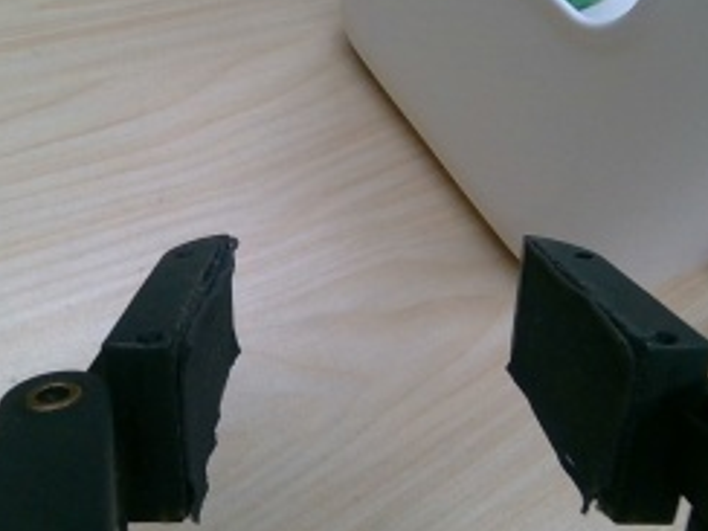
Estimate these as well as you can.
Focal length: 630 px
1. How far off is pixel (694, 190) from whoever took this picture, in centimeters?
~16.0 cm
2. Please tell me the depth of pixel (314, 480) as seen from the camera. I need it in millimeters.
~167 mm
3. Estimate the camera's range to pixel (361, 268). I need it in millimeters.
~206 mm
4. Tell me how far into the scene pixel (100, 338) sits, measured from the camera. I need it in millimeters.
~174 mm
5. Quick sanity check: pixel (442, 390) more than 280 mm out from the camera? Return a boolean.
False
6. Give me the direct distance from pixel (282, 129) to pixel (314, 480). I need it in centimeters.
~12.6 cm
